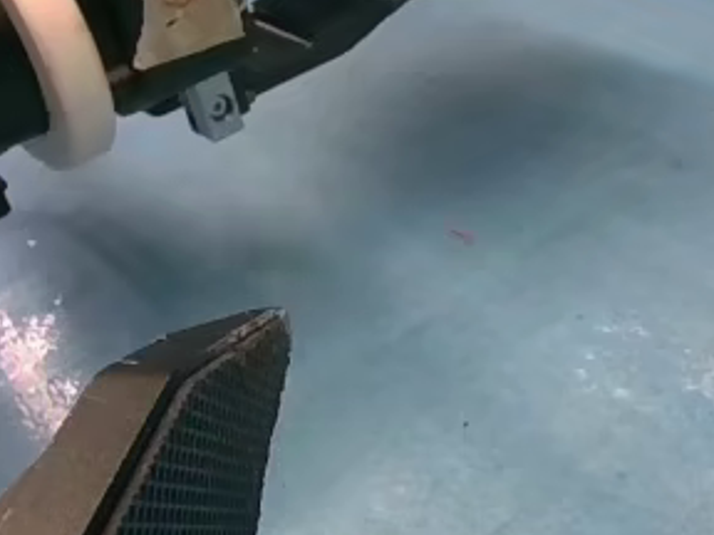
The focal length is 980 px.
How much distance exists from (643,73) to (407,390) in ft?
0.433

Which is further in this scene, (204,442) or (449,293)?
(449,293)

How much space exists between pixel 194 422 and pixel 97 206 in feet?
0.667

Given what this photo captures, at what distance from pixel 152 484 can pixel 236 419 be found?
0.057 feet

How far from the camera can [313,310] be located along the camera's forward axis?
0.218 m

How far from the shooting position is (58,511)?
70mm

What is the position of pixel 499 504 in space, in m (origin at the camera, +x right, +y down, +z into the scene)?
(0.024, 0.040, 0.166)

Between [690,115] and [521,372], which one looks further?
[690,115]

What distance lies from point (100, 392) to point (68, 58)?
10.8cm

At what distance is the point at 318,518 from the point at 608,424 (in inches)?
2.11

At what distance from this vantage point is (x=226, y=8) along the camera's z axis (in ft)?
0.631

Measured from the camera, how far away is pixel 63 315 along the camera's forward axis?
0.786 feet

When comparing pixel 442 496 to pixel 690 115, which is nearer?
pixel 442 496

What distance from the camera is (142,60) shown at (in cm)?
18.8

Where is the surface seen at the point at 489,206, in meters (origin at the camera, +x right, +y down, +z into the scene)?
(0.032, -0.015, 0.235)

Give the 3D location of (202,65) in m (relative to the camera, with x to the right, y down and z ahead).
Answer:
(-0.030, -0.040, 0.196)

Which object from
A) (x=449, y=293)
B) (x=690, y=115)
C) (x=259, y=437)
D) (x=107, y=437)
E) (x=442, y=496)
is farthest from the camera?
(x=690, y=115)

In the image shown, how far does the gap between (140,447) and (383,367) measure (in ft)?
0.407

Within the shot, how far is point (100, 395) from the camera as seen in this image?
8.2 cm

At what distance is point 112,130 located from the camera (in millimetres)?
189

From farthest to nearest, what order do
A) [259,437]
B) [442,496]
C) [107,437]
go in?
[442,496], [259,437], [107,437]

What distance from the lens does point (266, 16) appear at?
0.716ft

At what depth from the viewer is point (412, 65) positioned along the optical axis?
11.87 inches
